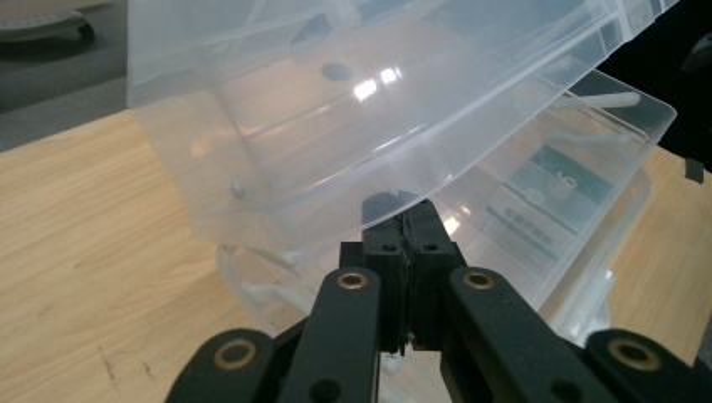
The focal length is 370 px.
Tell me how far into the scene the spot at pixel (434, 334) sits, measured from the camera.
It's roughly 8.1 centimeters from the lens.
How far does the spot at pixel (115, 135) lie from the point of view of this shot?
The depth is 40.6 centimeters.
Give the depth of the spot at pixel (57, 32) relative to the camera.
About 138.4 centimeters from the camera.
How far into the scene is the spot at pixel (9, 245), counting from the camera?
Depth: 31.1 centimeters.
